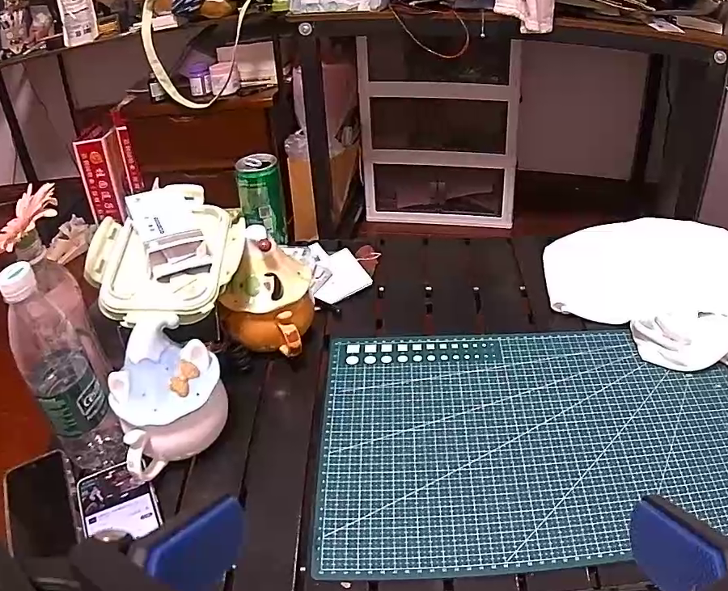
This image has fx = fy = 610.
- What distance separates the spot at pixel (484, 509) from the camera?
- ~49 centimeters
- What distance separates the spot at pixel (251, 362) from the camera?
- ~66 centimeters
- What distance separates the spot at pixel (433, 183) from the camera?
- ~179 centimeters
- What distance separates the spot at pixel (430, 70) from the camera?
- ~159 centimeters
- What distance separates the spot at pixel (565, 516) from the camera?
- ~47 centimeters
